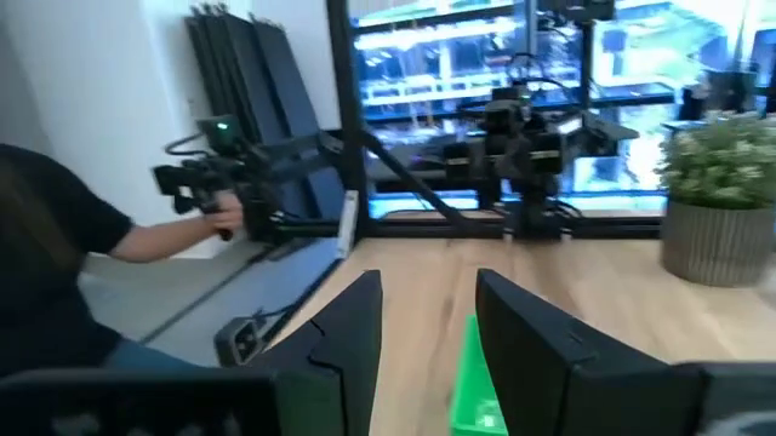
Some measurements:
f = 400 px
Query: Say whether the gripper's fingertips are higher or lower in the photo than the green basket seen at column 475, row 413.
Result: Higher.
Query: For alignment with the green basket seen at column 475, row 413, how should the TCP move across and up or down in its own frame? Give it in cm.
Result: 6.9 cm right, 25.4 cm down.
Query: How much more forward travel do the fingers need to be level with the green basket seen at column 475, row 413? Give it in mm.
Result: 193 mm.
